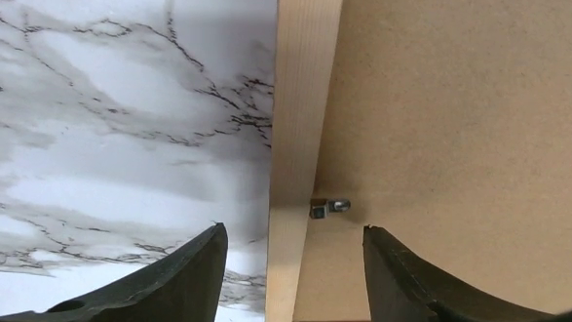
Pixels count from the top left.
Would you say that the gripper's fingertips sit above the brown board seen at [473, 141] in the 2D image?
no
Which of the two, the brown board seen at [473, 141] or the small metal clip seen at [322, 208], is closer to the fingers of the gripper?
the small metal clip
